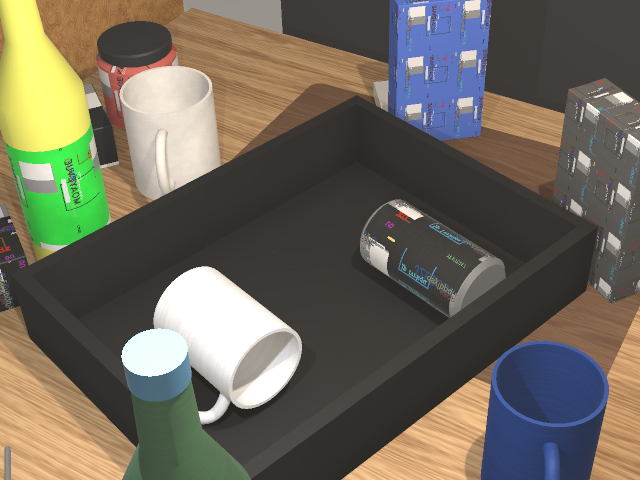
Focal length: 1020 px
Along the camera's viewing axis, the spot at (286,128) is 1.145 meters out.
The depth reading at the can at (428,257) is 0.875 meters.
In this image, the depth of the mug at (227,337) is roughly 0.776 meters.
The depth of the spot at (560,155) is 0.914 meters.
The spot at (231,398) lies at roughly 0.780 meters from the camera.
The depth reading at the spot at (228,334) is 0.777 meters.
